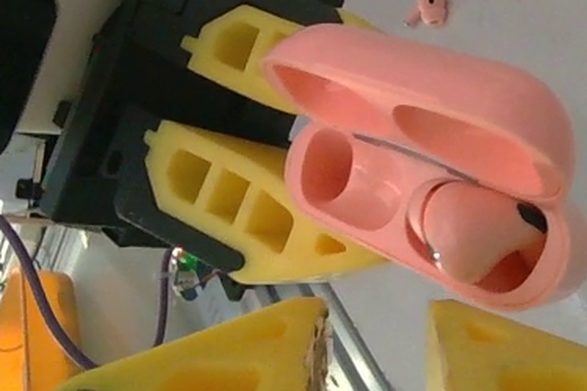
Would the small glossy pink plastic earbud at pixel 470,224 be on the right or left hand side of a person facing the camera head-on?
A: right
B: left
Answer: B: left
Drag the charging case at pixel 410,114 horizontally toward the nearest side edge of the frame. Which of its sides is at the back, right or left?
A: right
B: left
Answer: B: left
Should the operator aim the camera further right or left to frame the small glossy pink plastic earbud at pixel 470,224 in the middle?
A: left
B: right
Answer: B: right
